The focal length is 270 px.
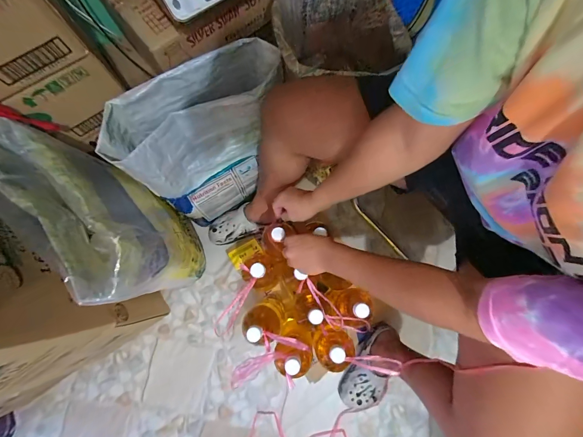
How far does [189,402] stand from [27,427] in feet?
1.477

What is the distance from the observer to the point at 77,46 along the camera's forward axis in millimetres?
470

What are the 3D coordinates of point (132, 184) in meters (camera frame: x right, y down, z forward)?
(-0.371, -0.079, 0.631)

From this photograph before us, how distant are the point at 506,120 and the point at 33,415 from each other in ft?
4.135

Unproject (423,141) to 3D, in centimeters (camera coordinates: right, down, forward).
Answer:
(15.7, -9.2, 32.1)

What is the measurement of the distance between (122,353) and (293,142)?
842 mm

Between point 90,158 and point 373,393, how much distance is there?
936 mm

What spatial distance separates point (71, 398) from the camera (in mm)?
800

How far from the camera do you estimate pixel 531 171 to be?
27.4cm

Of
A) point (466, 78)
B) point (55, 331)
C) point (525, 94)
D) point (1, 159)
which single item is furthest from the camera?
point (1, 159)

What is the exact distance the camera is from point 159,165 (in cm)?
54.7

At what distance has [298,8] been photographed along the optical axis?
593 mm

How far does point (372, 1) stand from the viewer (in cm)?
57.2

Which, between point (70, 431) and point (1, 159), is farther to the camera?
point (70, 431)

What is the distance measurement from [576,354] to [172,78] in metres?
0.680

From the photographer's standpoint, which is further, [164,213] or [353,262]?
[164,213]

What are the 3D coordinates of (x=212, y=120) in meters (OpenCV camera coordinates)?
(-0.166, -0.207, 0.572)

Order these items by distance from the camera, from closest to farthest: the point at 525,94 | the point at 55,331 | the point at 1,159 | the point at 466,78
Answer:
the point at 525,94 → the point at 466,78 → the point at 55,331 → the point at 1,159

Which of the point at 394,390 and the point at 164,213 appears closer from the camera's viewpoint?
the point at 164,213

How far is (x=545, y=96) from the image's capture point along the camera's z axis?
20.2cm

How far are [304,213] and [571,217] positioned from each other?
15.14 inches

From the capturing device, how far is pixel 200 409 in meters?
0.809

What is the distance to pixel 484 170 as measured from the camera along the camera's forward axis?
11.60 inches
